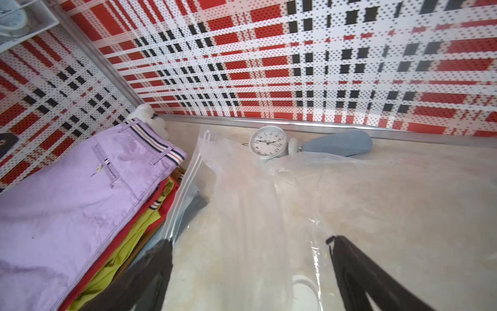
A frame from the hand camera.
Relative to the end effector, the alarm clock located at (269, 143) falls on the right.
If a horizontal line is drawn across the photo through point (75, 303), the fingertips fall above it.
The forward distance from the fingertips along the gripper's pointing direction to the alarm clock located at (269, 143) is 37.4 cm.
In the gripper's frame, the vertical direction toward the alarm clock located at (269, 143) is down.
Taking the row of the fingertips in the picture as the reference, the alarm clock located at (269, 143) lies above it.
